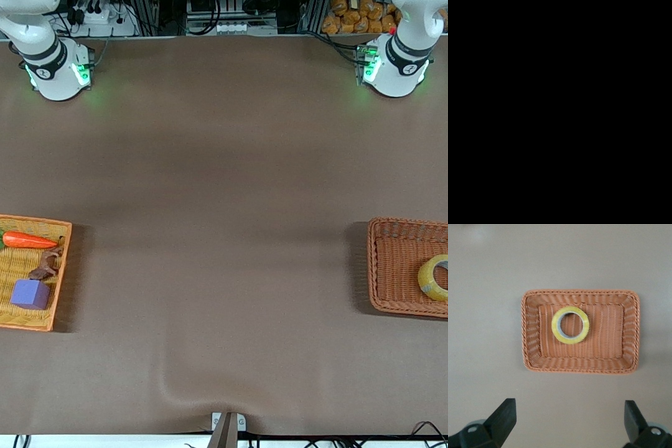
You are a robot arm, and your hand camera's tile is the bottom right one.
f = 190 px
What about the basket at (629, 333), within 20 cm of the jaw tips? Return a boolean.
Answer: false
